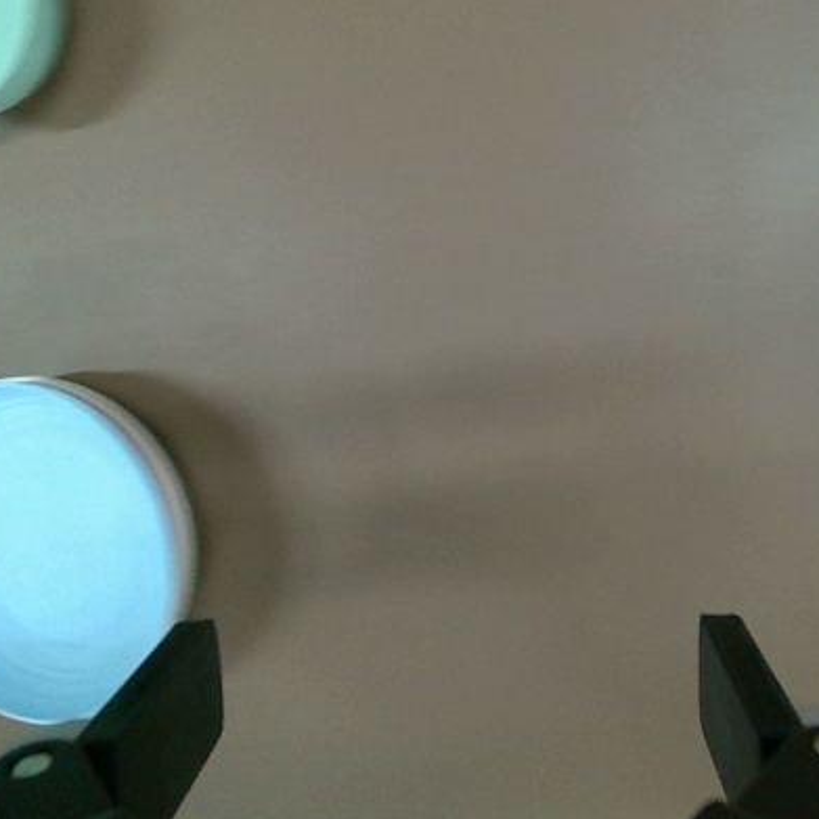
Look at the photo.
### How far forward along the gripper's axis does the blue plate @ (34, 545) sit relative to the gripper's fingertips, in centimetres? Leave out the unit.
30.1

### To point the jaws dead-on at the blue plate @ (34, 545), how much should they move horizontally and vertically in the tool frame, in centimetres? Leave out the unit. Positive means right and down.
-26.8, 9.8

